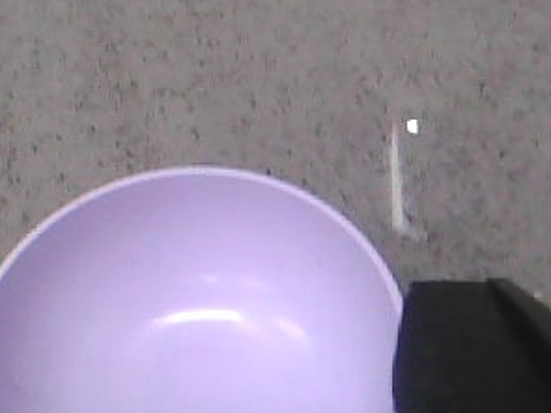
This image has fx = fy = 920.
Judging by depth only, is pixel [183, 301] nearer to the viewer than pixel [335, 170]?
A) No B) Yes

B) Yes

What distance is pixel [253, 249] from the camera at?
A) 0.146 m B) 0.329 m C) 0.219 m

B) 0.329 m

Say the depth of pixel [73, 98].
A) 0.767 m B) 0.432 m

B) 0.432 m

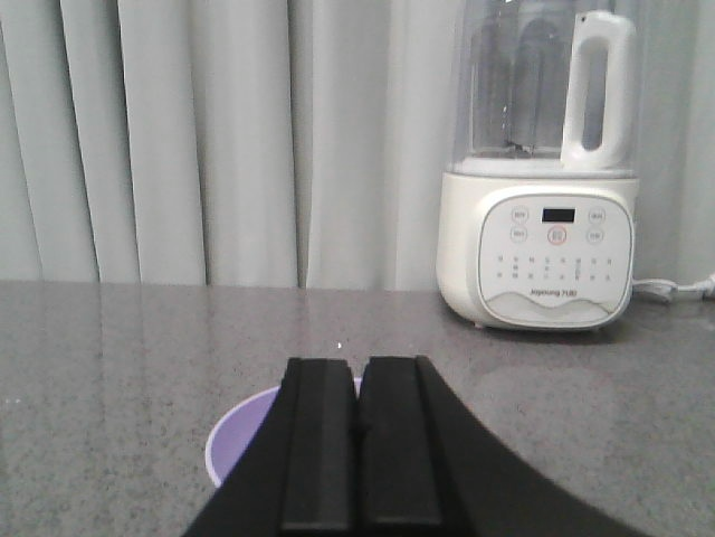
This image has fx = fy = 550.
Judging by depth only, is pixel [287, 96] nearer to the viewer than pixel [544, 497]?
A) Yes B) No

B) No

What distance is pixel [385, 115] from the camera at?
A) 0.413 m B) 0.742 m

B) 0.742 m

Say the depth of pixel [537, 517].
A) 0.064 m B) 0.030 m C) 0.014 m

A) 0.064 m

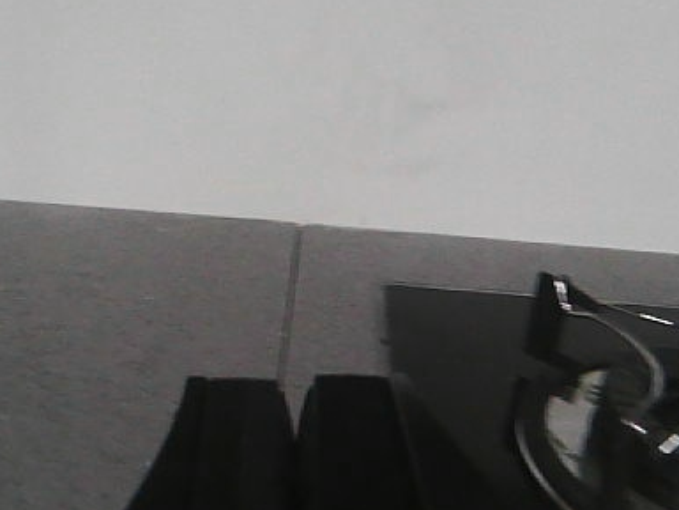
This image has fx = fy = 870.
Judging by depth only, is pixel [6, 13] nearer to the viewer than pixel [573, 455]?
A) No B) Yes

A) No

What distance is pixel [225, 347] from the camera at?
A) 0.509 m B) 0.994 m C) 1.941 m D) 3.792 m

A) 0.509 m

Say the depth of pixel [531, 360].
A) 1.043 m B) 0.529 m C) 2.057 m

B) 0.529 m

